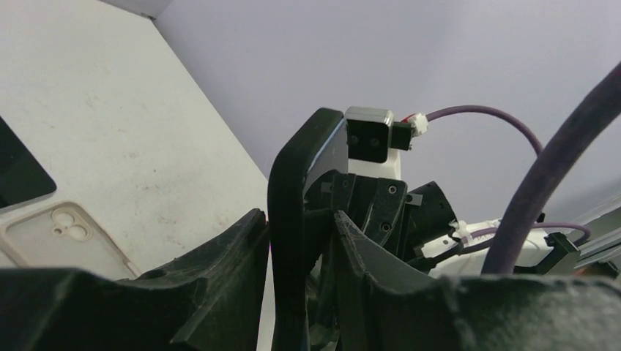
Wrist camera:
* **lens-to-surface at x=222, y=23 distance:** 76.5 cm
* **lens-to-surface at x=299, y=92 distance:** 76.4 cm
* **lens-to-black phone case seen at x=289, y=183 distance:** 10.2 cm
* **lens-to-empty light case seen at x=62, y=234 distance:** 30.2 cm
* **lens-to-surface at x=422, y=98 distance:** 71.7 cm
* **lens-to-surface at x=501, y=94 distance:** 68.9 cm
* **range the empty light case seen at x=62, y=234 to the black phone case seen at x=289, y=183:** 31.1 cm
